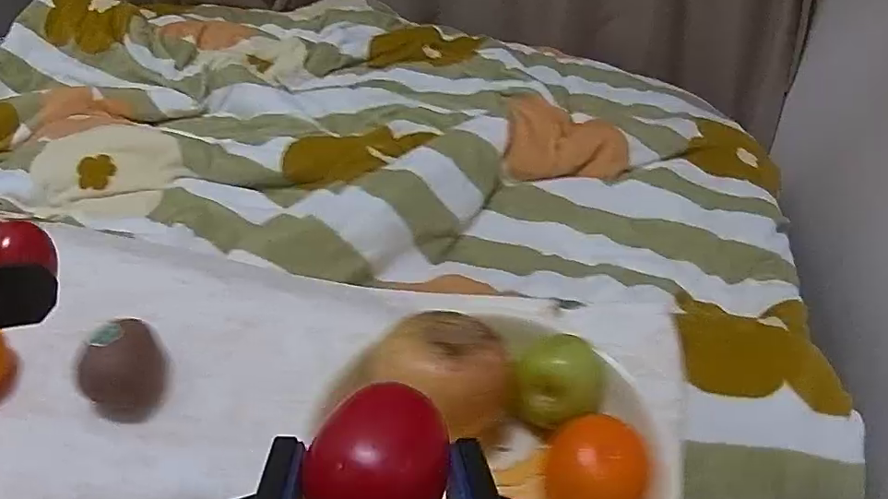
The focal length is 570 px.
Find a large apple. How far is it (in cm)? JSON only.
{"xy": [372, 473], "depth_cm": 10.4}
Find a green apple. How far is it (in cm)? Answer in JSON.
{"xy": [557, 374], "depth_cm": 28.6}
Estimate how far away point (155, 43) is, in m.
0.98
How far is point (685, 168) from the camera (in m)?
0.81
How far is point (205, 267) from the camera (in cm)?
41.9
